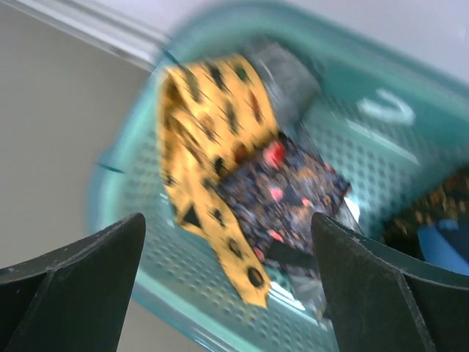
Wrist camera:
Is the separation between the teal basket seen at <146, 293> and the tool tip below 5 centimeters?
No

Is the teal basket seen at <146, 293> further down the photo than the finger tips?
Yes

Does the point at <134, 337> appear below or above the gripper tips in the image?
Below

